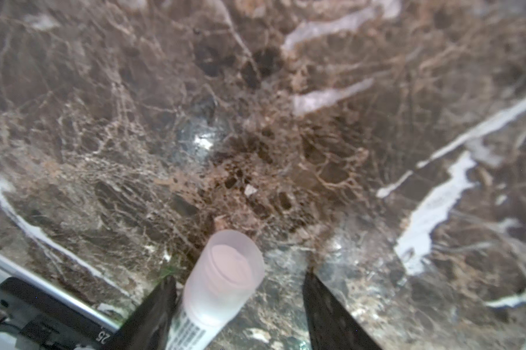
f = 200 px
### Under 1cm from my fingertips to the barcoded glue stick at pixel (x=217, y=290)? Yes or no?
No.

